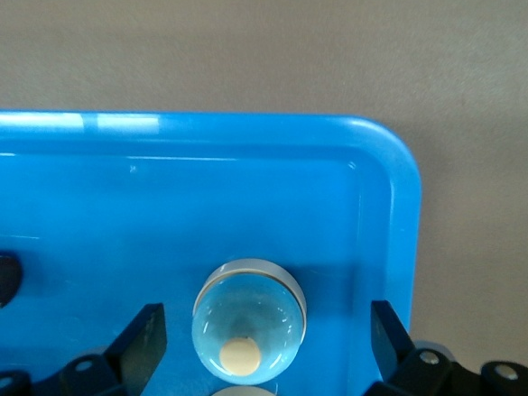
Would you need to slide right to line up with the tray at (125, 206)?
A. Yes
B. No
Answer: B.
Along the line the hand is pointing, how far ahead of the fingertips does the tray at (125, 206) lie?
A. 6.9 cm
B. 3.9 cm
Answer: B.
